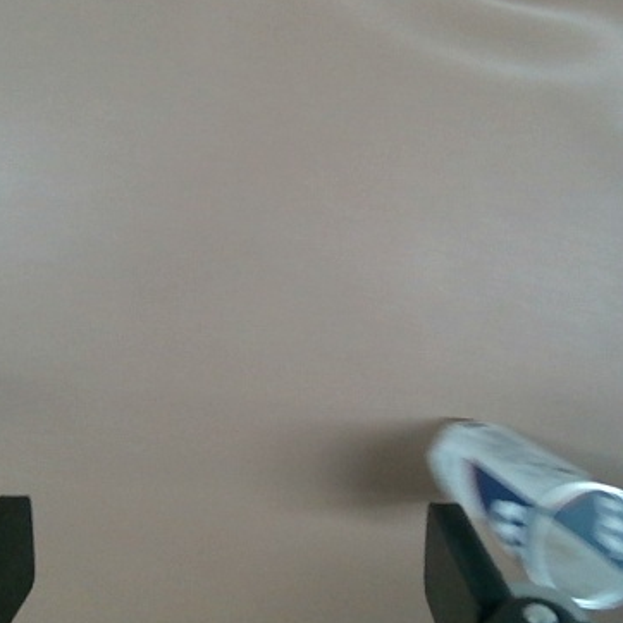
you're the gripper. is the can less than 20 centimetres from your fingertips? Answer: No.
